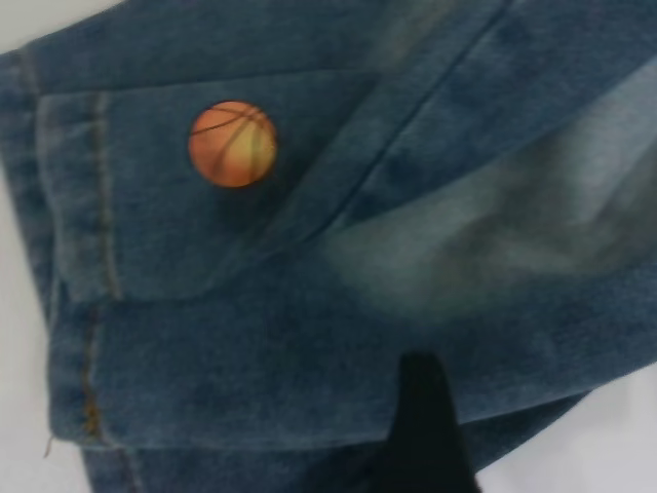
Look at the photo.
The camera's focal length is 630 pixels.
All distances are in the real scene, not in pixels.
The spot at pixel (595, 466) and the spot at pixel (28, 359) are 195 mm apart.
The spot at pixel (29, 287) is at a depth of 231 mm.
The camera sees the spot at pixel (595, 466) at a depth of 192 mm.
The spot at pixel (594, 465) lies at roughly 192 mm from the camera.
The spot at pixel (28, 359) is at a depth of 229 mm.
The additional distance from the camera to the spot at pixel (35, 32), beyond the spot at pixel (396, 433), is 148 mm.
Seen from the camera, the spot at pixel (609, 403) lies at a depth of 192 mm.
